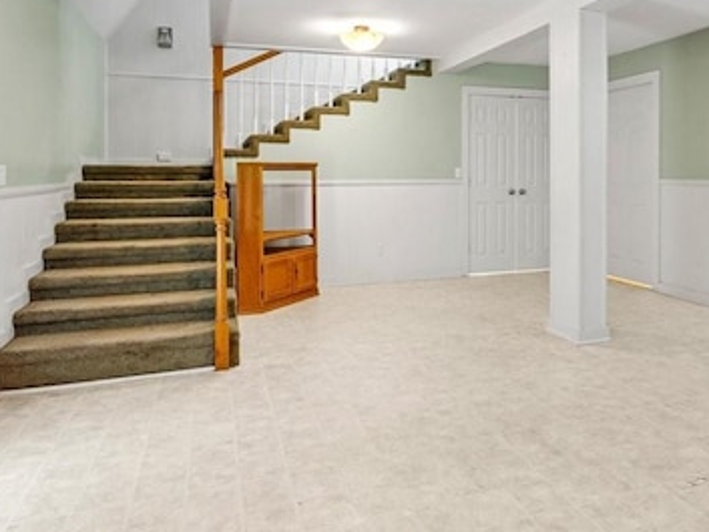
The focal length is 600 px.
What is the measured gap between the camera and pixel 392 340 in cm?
439

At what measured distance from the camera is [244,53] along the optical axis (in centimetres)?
655

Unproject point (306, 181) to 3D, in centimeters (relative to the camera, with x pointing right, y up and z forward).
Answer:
(-48, 92, 639)

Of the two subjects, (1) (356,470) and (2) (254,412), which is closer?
(1) (356,470)

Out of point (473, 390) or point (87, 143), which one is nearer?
point (473, 390)

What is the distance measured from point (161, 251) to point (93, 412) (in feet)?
5.31

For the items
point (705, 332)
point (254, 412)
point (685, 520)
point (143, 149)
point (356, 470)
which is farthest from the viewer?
point (143, 149)

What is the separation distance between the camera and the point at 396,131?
6.53m

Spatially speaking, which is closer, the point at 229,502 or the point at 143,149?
the point at 229,502

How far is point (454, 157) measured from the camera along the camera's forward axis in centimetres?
671

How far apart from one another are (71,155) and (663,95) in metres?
5.43

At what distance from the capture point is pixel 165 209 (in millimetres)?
5206

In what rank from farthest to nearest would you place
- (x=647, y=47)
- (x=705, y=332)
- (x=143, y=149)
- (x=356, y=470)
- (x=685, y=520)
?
(x=143, y=149) → (x=647, y=47) → (x=705, y=332) → (x=356, y=470) → (x=685, y=520)

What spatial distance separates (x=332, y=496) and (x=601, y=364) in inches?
81.7

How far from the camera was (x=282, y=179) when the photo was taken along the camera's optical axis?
6336 mm

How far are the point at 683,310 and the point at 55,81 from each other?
5342 millimetres

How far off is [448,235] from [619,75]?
258 cm

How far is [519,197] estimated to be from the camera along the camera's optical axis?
6932mm

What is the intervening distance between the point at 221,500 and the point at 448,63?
5.03 metres

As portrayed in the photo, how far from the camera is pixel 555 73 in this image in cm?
411

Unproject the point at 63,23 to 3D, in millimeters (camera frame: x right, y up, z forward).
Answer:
(-2279, 1945, 4866)

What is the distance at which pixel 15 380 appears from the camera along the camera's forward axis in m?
3.61

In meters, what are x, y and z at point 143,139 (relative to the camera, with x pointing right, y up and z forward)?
(-2.37, 1.47, 7.04)
